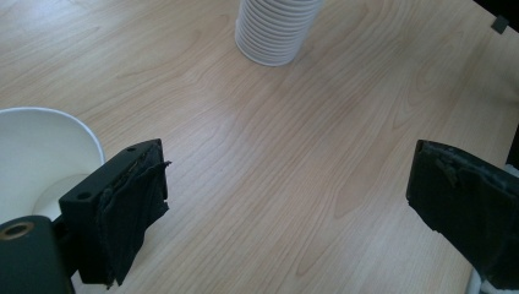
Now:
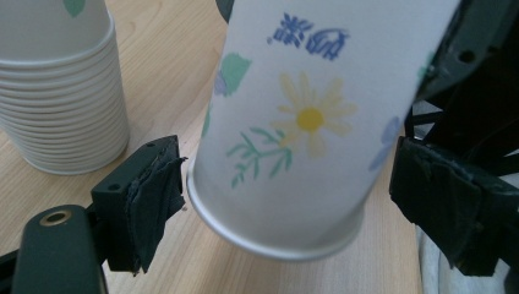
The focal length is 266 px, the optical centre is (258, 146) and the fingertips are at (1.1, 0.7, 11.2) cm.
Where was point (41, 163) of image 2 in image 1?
[244, 47]
